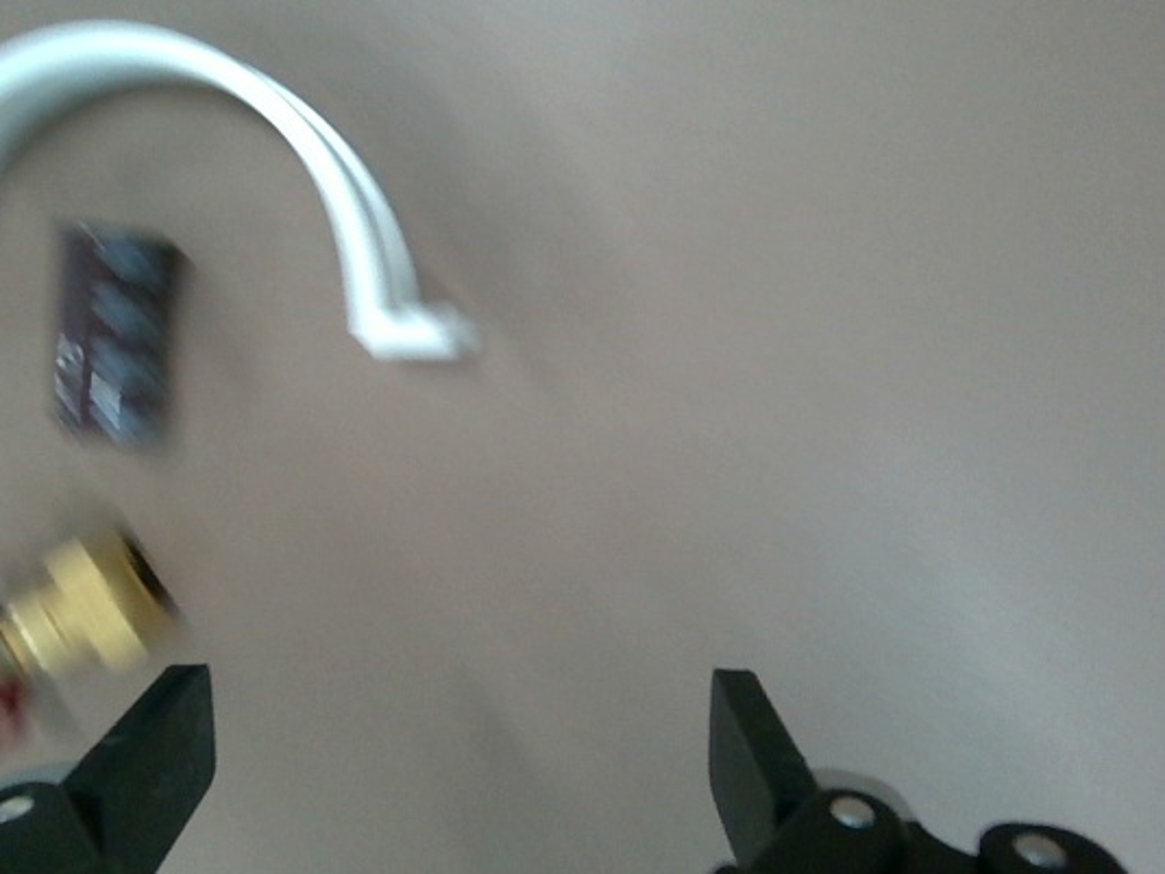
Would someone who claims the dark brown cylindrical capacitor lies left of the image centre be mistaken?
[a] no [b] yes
a
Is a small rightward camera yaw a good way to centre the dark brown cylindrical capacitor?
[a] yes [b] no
b
